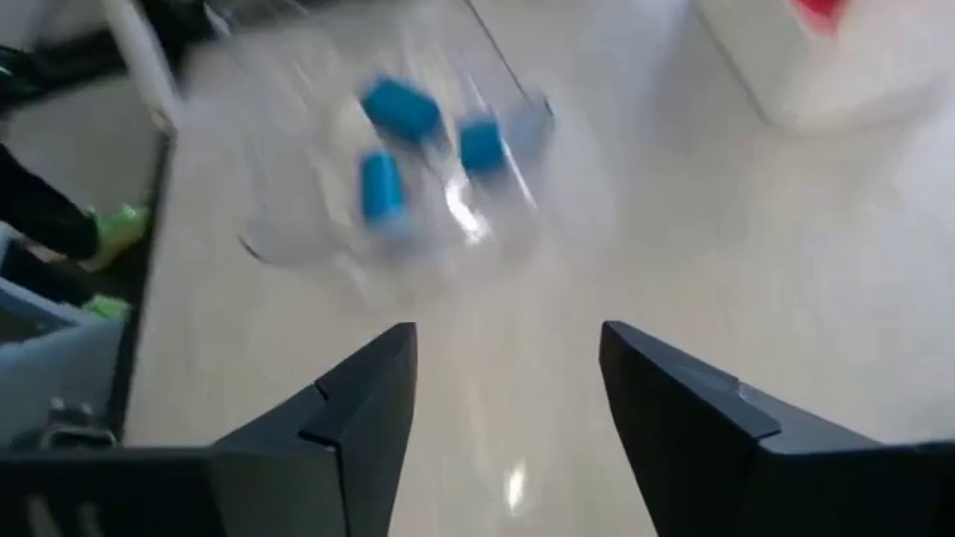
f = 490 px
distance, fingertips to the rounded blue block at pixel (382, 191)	23.9 centimetres.
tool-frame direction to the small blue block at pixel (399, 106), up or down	Up.
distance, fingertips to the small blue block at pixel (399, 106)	29.5 centimetres.
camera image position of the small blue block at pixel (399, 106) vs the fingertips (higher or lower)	Higher.
